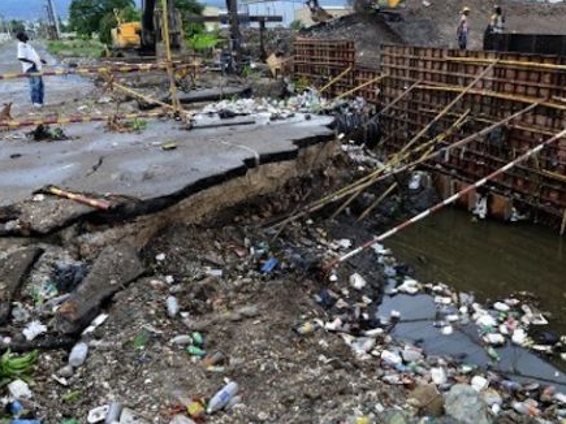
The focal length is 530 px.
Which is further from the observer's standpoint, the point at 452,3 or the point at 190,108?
the point at 452,3

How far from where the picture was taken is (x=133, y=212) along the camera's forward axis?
6.52 metres

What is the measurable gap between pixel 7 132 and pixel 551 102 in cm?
1013

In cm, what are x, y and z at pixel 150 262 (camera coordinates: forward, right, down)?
(638, -145, 59)

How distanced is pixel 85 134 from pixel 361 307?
21.3ft

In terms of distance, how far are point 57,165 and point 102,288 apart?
3281mm

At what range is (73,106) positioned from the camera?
15565 mm

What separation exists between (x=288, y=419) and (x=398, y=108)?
10.6 m

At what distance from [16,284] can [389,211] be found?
21.3 ft

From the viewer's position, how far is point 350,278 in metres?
7.33

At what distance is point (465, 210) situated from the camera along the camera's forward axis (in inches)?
414

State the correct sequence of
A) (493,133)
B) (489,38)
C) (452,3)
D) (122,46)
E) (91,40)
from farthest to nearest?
(91,40) > (452,3) > (122,46) > (489,38) > (493,133)

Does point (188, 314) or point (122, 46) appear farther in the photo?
point (122, 46)

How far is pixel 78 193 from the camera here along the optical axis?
682 centimetres

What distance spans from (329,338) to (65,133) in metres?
7.48

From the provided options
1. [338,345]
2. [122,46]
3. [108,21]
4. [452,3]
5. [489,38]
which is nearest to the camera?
[338,345]

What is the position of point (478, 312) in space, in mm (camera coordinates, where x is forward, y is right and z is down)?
(6618, 2586, 1329)

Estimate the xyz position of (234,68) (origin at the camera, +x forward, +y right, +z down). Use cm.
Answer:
(1948, -148, -487)

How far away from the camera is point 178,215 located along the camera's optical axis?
6.97 meters

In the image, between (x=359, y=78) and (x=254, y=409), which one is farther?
(x=359, y=78)

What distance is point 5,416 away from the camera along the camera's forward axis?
408cm

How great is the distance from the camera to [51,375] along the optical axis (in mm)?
4633

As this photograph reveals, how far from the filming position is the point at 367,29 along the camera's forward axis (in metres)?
23.7
